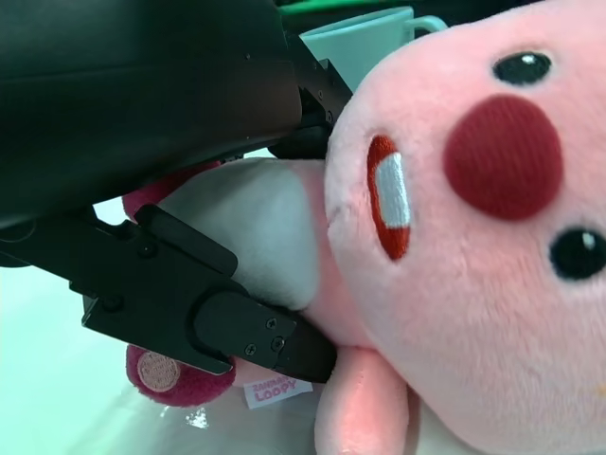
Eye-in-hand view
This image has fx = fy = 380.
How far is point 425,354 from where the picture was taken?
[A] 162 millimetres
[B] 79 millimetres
B
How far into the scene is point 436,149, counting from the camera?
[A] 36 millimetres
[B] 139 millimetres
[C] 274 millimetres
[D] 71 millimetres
D
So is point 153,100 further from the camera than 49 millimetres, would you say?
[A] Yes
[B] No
A
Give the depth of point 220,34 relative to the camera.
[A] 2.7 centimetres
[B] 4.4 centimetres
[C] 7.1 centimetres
C
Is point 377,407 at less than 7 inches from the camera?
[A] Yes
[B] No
A
